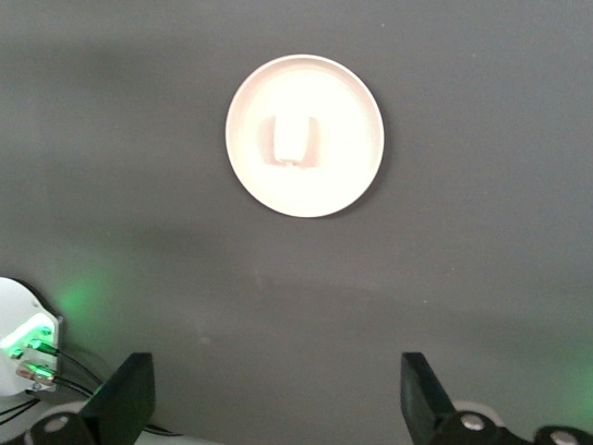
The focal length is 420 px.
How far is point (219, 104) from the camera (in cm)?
54.9
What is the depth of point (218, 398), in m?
0.696
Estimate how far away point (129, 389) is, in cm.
13.0
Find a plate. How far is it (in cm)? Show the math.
Pixel: (349, 140)
Edges: (247, 78), (362, 194)
Size in pixels = sqrt((362 - 247)^2 + (194 - 78)^2) = 163 px
Physical size: about 19.8 cm
Distance from the camera = focal length * physical size / size in pixels = 420 * 19.8 / 163 = 51.0 cm
